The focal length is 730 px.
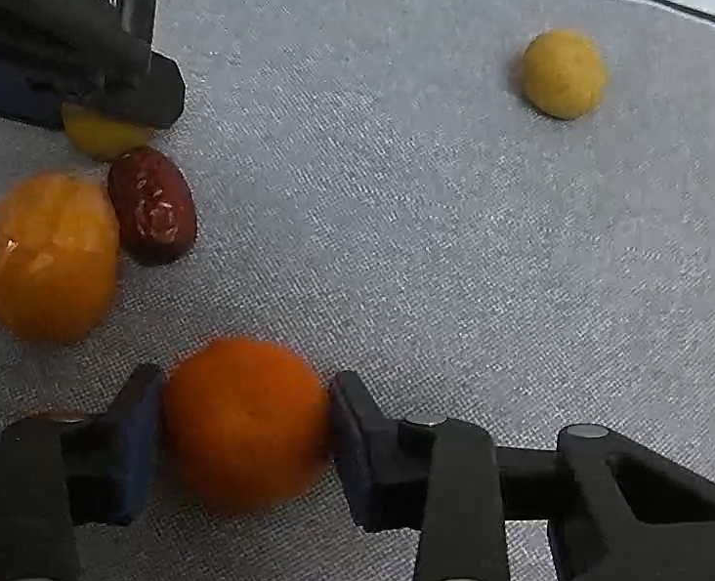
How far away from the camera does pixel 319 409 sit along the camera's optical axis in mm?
138

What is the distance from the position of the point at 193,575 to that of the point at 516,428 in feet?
0.273

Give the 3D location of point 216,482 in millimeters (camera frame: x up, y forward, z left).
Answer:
(-37, 135, 26)

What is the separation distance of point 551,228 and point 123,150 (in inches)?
4.79

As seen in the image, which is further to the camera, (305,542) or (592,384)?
(592,384)

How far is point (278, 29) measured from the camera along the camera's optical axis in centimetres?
23.3

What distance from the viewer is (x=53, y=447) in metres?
0.088

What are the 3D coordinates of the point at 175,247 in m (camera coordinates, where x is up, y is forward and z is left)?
(0.011, 0.180, 0.046)

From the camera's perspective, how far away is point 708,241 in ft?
0.667

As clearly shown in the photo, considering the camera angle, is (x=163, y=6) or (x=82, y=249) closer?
(x=82, y=249)

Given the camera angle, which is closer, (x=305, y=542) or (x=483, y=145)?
(x=305, y=542)

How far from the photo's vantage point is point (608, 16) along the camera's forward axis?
24.8 centimetres

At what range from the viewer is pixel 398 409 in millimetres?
175

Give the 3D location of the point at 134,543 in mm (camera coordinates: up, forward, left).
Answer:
(-59, 154, 49)

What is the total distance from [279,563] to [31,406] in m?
0.071

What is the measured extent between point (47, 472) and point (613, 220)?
172 millimetres

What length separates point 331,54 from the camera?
0.229 m

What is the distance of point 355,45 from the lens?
23.1 cm

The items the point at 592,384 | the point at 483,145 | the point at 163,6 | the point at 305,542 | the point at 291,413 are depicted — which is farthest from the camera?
the point at 163,6

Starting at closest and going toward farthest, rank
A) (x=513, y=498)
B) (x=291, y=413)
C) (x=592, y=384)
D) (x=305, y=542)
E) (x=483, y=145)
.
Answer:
(x=513, y=498) < (x=291, y=413) < (x=305, y=542) < (x=592, y=384) < (x=483, y=145)

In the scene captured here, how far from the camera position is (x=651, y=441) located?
6.87 inches

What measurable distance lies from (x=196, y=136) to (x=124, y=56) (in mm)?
101

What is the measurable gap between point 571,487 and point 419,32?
0.609 ft
